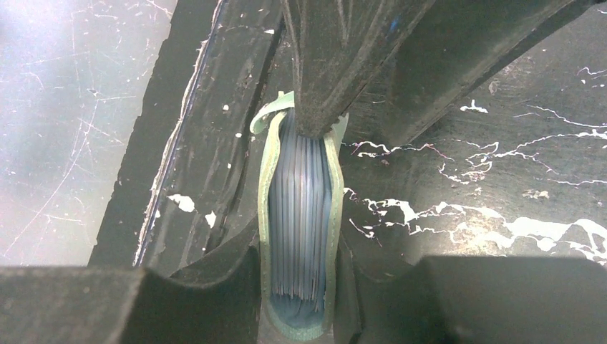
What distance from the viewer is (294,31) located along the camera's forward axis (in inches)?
3.86

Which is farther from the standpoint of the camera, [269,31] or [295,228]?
[269,31]

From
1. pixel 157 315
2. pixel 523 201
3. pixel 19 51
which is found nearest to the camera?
pixel 157 315

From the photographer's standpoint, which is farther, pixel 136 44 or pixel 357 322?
pixel 136 44

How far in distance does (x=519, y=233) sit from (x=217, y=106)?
0.802 ft

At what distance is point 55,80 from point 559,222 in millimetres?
492

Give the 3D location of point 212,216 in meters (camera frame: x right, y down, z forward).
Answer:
(-0.076, 0.035, 0.260)

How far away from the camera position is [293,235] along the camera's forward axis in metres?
0.096

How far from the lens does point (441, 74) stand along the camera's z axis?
0.102 meters

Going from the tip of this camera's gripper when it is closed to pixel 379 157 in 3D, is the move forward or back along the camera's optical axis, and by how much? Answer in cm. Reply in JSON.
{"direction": "forward", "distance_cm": 7.0}

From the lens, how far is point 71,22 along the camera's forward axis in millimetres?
366

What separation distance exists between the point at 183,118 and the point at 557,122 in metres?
0.282

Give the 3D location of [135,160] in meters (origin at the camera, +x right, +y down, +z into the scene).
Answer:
(-0.159, -0.014, 0.292)

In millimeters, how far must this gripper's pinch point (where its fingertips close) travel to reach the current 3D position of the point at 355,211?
79

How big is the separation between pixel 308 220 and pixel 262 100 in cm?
19.0

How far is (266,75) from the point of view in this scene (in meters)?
0.267

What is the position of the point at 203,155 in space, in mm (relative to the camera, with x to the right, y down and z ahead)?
(-88, -17, 272)

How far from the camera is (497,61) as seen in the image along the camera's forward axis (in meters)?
0.103

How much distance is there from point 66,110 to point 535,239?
0.443 meters

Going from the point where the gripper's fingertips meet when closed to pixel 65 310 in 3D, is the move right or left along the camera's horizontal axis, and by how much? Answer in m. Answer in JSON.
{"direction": "left", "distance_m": 0.022}

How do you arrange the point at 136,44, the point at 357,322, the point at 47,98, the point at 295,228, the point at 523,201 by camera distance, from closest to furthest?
the point at 357,322
the point at 295,228
the point at 523,201
the point at 136,44
the point at 47,98

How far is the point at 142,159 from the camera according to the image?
0.949ft

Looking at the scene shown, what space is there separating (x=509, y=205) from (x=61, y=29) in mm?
496

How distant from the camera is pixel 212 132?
0.273m

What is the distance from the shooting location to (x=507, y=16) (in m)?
0.088

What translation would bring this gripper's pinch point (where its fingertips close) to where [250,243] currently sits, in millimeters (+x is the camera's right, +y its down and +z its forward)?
(-15, 2, -52)

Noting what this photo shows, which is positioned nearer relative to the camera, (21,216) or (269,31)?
(269,31)
